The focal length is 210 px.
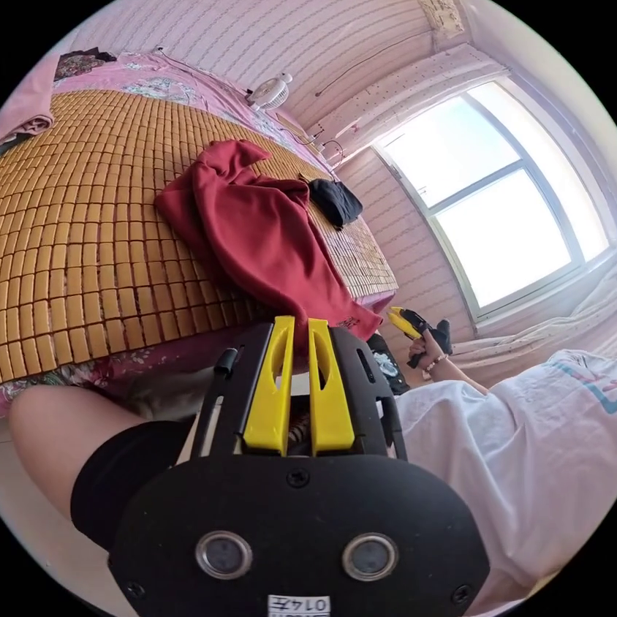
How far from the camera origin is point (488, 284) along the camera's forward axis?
1.53 m

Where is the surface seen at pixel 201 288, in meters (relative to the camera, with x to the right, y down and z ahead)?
(-0.162, -0.032, 0.288)

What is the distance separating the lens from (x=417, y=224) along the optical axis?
1.68m

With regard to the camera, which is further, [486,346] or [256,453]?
[486,346]

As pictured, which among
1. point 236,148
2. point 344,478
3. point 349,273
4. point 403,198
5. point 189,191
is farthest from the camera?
point 403,198

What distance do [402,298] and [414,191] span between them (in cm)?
111.1

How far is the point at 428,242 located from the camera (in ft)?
5.41

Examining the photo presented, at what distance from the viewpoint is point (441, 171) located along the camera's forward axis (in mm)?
1577

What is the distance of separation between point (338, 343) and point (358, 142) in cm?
234.9

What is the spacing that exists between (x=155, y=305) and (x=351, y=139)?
2.33 meters

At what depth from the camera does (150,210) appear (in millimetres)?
261

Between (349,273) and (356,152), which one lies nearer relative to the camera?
(349,273)

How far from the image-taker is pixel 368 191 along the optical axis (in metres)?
1.86

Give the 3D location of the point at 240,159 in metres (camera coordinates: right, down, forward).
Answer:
(-0.181, -0.407, 0.463)

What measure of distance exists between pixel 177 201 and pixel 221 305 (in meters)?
0.20

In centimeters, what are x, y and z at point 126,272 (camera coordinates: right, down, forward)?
(-23.9, -5.1, 20.6)

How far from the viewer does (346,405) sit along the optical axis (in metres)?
0.07

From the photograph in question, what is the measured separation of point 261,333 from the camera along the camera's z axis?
0.340ft

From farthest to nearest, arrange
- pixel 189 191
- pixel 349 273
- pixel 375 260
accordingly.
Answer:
pixel 375 260 > pixel 349 273 > pixel 189 191

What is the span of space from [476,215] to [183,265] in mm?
2340

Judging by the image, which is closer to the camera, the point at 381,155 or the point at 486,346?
the point at 486,346

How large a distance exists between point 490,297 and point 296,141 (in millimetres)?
2124

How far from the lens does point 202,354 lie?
28.5 cm
